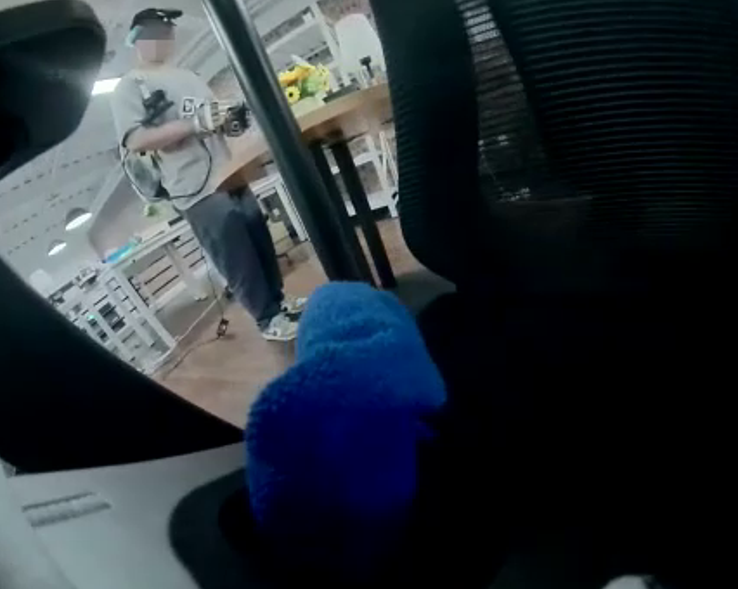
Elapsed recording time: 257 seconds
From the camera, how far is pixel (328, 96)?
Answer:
about 549 millimetres
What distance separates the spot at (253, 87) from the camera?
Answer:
about 242 millimetres
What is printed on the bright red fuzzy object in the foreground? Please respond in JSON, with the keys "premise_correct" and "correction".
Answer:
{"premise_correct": false, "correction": "The fuzzy object in the foreground is blue, not red, and no print is visible on it."}
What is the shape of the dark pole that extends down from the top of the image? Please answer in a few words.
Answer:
Long, straight and slender.
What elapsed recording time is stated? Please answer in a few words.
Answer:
257 seconds
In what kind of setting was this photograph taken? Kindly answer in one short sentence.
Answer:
The photograph was taken indoors, in a room resembling a workshop or office.
